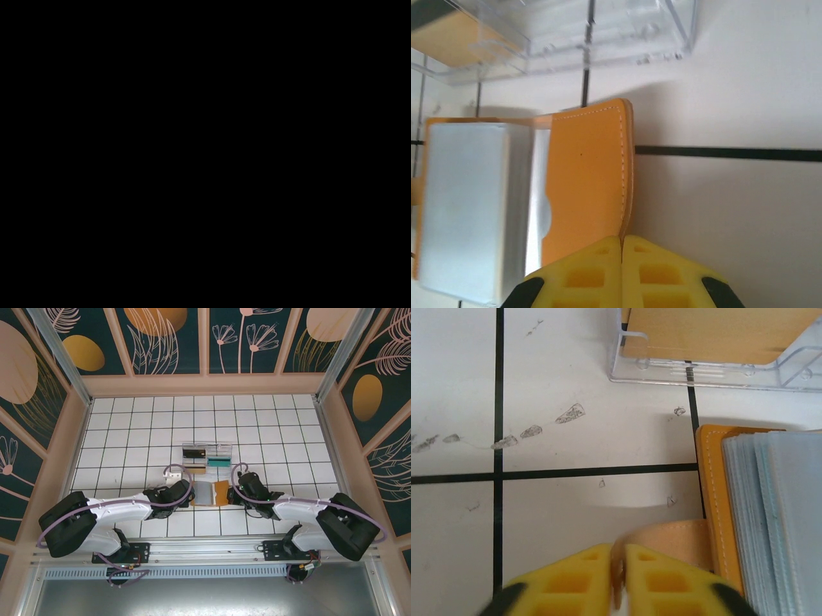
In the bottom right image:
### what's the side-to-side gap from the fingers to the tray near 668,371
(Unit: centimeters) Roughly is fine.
3 to the right

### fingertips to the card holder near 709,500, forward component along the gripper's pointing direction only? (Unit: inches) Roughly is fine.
1

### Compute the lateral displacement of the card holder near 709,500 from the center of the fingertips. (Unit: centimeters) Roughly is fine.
4 to the right

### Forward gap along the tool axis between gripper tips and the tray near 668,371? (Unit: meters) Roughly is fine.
0.08

